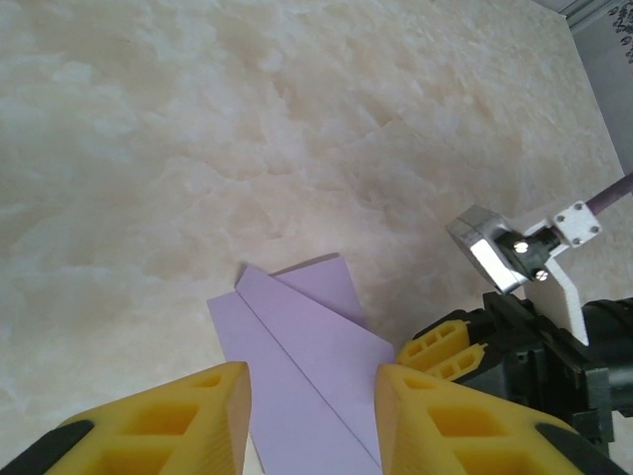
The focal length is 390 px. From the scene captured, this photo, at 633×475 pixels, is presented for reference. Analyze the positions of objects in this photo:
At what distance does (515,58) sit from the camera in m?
0.517

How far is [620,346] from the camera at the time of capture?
0.655 ft

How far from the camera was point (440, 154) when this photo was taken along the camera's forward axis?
0.371m

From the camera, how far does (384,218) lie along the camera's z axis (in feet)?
1.012

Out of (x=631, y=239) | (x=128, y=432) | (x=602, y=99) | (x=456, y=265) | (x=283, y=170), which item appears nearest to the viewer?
(x=128, y=432)

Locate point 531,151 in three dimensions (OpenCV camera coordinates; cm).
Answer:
(25.7, -10.3, 47.0)

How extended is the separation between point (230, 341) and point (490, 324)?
0.504 ft

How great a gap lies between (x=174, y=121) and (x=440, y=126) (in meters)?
0.256

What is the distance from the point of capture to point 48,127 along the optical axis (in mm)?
199

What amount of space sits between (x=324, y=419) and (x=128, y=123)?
8.20 inches

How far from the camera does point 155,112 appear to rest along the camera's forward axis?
0.762 ft

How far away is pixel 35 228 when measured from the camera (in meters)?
0.184

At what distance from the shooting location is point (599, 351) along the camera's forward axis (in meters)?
0.199

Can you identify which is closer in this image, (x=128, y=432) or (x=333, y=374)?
(x=128, y=432)

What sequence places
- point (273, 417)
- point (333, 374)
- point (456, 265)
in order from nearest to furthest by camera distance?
1. point (273, 417)
2. point (333, 374)
3. point (456, 265)

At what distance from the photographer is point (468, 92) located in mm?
429

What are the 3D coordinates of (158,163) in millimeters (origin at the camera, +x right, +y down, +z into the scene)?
(-91, -43, 225)

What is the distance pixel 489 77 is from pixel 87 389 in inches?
19.58

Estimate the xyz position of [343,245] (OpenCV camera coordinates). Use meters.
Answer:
(0.019, 0.006, 0.279)

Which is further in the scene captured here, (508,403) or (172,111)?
(172,111)

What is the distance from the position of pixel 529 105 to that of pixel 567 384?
423 mm

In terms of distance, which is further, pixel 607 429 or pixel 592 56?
pixel 592 56

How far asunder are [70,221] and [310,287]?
0.460ft
